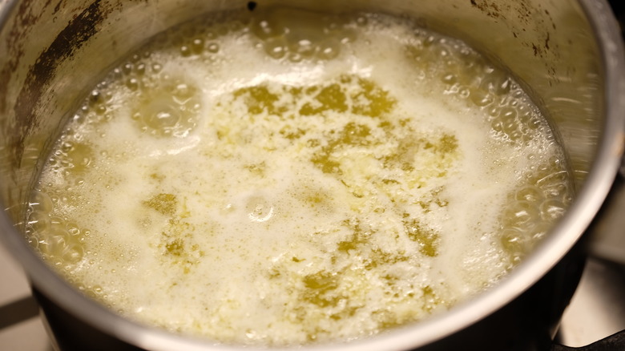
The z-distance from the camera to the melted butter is 315 mm.
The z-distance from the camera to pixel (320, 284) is 292 mm.
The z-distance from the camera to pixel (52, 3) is 307 mm.
